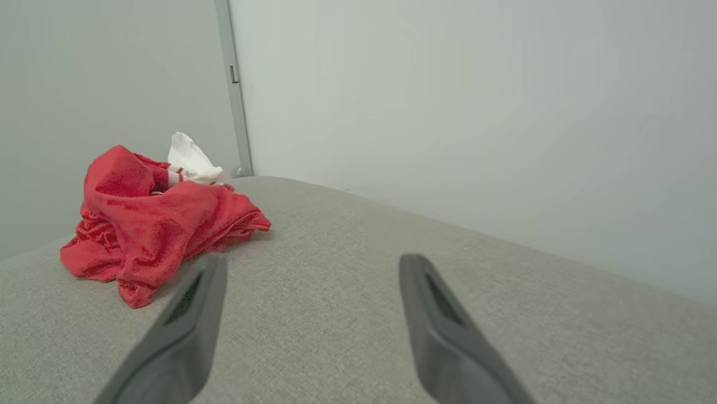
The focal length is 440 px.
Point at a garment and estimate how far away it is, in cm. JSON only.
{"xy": [148, 229], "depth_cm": 35.0}
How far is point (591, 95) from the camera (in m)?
0.488
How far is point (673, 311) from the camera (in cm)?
31.7
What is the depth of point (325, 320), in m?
0.319
